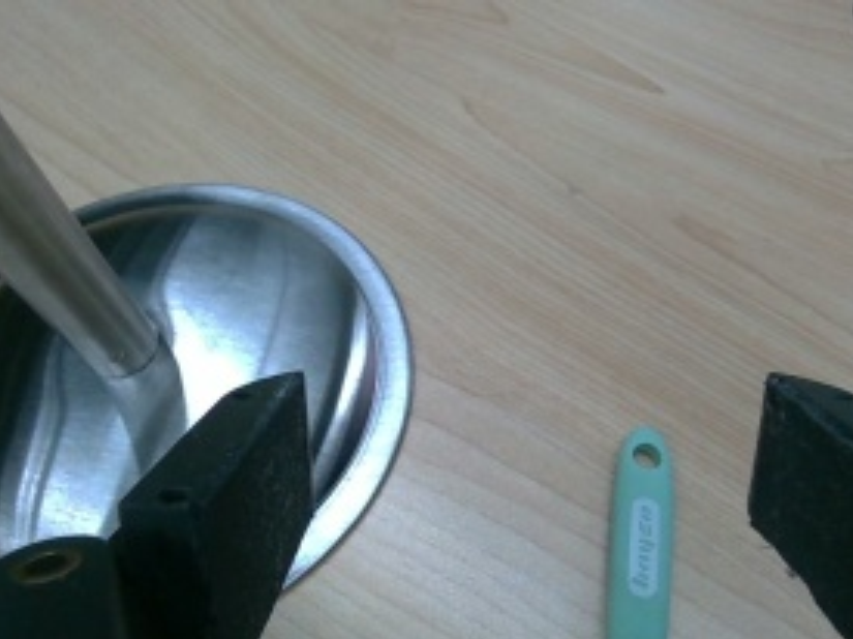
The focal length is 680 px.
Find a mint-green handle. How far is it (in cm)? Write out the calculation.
Pixel: (643, 476)
Endpoints: (608, 585), (667, 588)
Apparent size = sqrt((667 - 608)^2 + (588 - 585)^2) = 59 px
Actual size: about 1.4 cm
Depth = focal length * actual size / apparent size = 680 * 1.4 / 59 = 16.1 cm
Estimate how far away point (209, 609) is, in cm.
6.9
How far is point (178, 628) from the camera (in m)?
0.07
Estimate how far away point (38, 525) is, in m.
0.17
